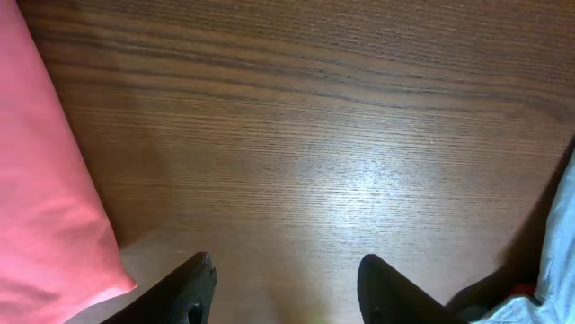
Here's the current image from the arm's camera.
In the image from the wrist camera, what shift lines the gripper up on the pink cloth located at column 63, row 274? 123 millimeters to the left / 52 millimeters down
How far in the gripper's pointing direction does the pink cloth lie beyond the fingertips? 47 millimeters
